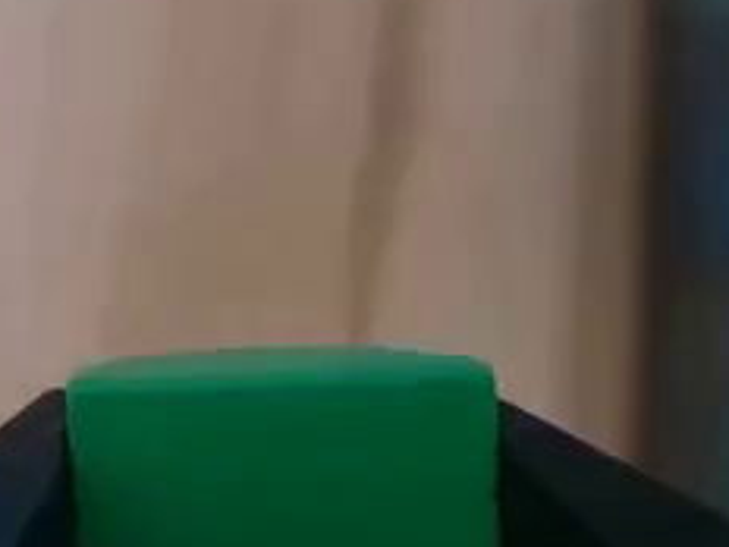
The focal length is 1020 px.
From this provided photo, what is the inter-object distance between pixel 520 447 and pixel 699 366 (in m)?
0.139

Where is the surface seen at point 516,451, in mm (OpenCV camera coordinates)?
(13, 16, 93)

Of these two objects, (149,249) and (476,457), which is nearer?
(476,457)

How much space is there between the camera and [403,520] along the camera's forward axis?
0.289 feet

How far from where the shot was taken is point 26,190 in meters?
0.182

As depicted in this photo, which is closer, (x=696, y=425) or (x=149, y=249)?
(x=149, y=249)

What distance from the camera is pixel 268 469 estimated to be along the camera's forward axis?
0.280 feet

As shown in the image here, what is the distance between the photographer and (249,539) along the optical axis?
0.085m

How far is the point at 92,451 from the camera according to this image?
0.272 feet

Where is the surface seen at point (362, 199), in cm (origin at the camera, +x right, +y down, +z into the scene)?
(-0.1, -1.5, 20.9)

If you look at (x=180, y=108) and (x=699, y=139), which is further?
(x=699, y=139)

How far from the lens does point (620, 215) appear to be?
0.761 feet

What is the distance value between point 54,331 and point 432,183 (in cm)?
8.3

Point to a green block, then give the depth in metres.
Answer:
(278, 526), 0.086 metres

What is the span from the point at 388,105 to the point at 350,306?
44 mm

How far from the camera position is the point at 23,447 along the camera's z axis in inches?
3.40

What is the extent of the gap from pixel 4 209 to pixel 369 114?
0.077 metres

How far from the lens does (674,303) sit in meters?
0.228
